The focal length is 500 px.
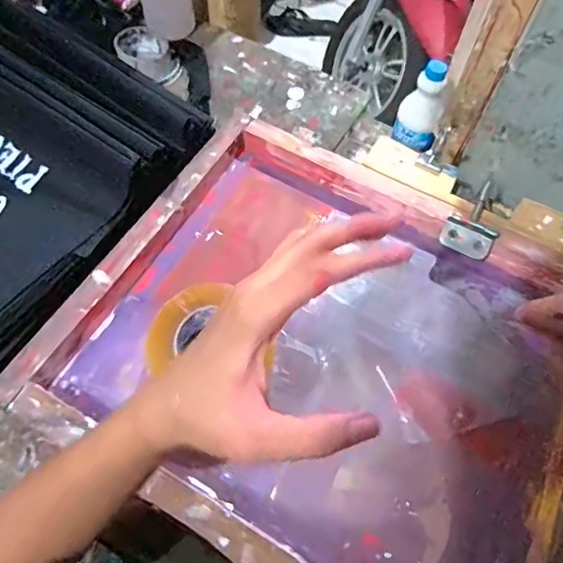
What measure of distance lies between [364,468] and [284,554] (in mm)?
114

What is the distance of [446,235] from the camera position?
1.937ft

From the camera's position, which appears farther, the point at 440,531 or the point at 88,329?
the point at 88,329

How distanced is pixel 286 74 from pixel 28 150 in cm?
39.5

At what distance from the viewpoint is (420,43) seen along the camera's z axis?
113.4cm

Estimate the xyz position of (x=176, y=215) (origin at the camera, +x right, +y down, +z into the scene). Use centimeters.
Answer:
(-12.9, -8.4, 61.1)

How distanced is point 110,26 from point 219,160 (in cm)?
30.2

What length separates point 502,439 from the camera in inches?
20.59

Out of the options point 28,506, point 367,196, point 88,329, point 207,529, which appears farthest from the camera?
point 367,196

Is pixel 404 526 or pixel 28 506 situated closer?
pixel 28 506

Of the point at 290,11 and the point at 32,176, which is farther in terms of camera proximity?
the point at 290,11

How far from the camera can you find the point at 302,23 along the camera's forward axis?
172.7cm

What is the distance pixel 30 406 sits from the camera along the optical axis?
0.508 meters

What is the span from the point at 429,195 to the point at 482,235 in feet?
0.301

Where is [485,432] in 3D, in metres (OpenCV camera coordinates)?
(0.211, 0.153, 0.527)

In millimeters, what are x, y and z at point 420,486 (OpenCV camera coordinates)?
(138, 200, 516)

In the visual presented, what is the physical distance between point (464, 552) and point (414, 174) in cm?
42.2

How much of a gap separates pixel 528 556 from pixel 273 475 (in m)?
0.246

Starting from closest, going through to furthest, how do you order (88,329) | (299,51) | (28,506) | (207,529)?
(28,506)
(207,529)
(88,329)
(299,51)

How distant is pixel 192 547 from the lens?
19.58 inches

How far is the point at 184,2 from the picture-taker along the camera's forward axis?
2.433ft

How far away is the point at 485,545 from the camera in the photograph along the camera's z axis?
0.493 metres

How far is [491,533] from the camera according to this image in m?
0.496
